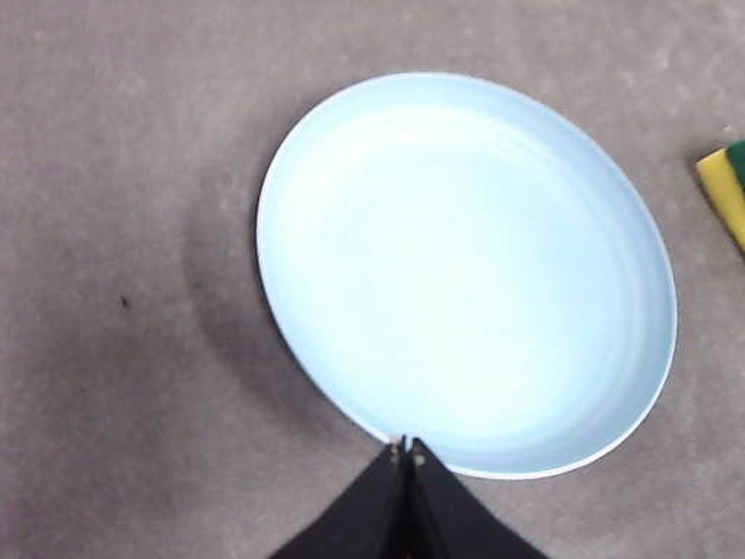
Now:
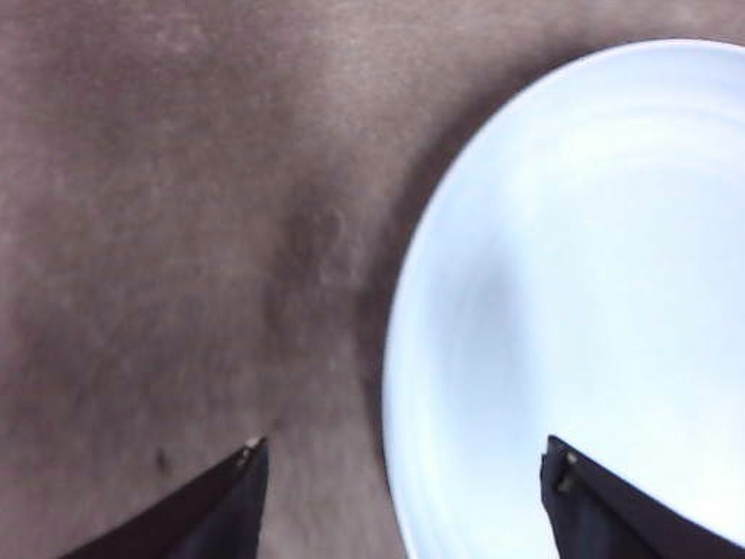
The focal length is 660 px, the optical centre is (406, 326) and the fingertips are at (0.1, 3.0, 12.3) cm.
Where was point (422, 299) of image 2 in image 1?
[285, 215]
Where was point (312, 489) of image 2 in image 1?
[221, 319]
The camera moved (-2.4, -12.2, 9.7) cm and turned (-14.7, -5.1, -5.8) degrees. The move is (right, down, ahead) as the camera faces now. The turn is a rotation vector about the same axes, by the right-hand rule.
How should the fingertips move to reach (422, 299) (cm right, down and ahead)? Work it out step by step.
In image 1: (285, 215)
Lens distortion: small
Without the rotation = (285, 215) rotated by (14.7, 5.1, 5.8) degrees = (359, 22)
Shift in y = 22 - 299 = -277 px
Pixels from centre = 22 - 326 = -304 px
Depth = (focal length * move down - pixels from centre * move ahead) / shift = (660 * (-12.2) - (-304) * 9.7) / (-277) = (-8052 - (-2948.8)) / (-277) = -5103.2 / (-277) = 18.4 cm
Right of the camera = (x - centre x) * depth / focal length = (422 - 406) * 18.4 / 660 = 0.4 cm
Down from the camera = (y - centre y) * depth / focal length = (299 - 326) * 18.4 / 660 = -0.8 cm
From the fingertips = (right, down, depth) - fingertips = (0.4, -0.8, 18.4) - (0.1, 3.0, 12.3) = (0.3, -3.8, 6.1) cm
Between the fingers? no
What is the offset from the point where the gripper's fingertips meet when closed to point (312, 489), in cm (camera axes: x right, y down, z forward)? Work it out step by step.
In image 1: (221, 319)
Lens distortion: small
Without the rotation = (221, 319) rotated by (14.7, 5.1, 5.8) degrees = (288, 131)
Shift in y = 131 - 489 = -358 px
Pixels from centre = 131 - 326 = -195 px
Depth = (focal length * move down - pixels from centre * move ahead) / shift = (660 * (-12.2) - (-195) * 9.7) / (-358) = (-8052 - (-1891.5)) / (-358) = -6160.5 / (-358) = 17.2 cm
Right of the camera = (x - centre x) * depth / focal length = (312 - 406) * 17.2 / 660 = -2.4 cm
Down from the camera = (y - centre y) * depth / focal length = (489 - 326) * 17.2 / 660 = 4.2 cm
From the fingertips = (right, down, depth) - fingertips = (-2.4, 4.2, 17.2) - (0.1, 3.0, 12.3) = (-2.5, 1.2, 4.9) cm
Between the fingers? no
